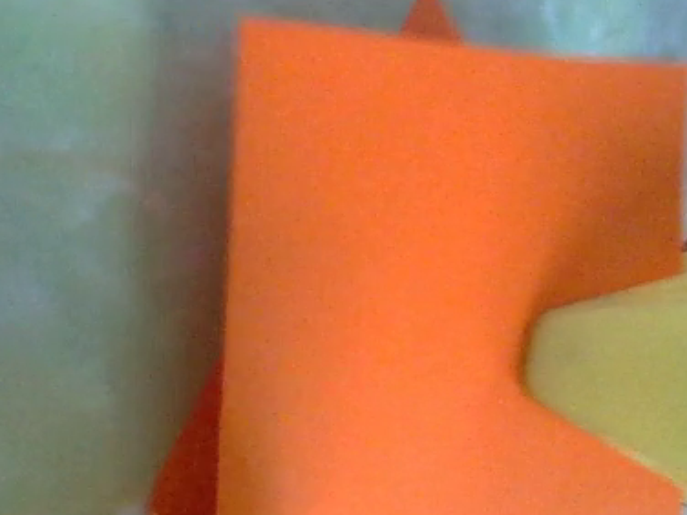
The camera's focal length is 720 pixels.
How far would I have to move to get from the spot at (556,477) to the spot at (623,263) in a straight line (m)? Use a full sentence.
Measured in 3D, the distance from the spot at (556,477) to the spot at (623,263) is 0.041 m.
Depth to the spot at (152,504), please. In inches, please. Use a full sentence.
The spot at (152,504) has a depth from the camera of 3.6 in.
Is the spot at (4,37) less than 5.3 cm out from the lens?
no
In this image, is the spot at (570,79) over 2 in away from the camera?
yes
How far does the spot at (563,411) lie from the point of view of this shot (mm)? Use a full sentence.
The depth of the spot at (563,411) is 124 mm.
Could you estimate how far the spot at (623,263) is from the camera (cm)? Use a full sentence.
The depth of the spot at (623,263) is 13.5 cm.
